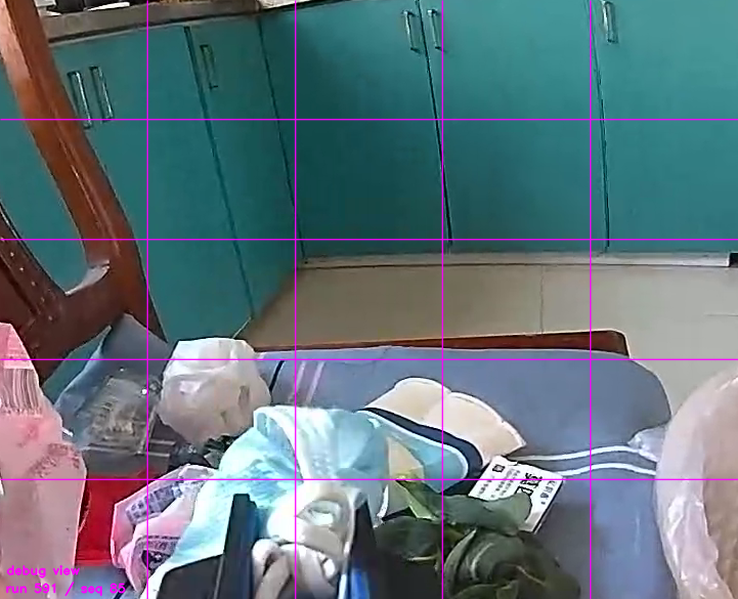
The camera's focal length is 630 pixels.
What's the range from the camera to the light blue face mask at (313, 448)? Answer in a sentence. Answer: The camera is separated from the light blue face mask at (313, 448) by 12.7 cm.
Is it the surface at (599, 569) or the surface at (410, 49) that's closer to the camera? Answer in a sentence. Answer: Measured from the camera, the closer of the surface at (599, 569) and the surface at (410, 49) is the surface at (599, 569).
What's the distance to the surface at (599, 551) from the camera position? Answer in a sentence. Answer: From the viewpoint of this photo, the surface at (599, 551) is 26.4 cm away.
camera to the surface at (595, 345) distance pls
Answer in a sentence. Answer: By my estimate, the surface at (595, 345) is 44.8 cm from the camera.
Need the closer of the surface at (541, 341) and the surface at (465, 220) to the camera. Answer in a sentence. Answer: Between the surface at (541, 341) and the surface at (465, 220), the lens is nearest to the surface at (541, 341).
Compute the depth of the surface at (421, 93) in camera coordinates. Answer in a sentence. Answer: The camera sees the surface at (421, 93) at a depth of 150.9 cm.
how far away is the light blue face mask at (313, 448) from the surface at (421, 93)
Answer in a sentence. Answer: Measured point to point, the surface at (421, 93) and the light blue face mask at (313, 448) are 149.1 cm apart.
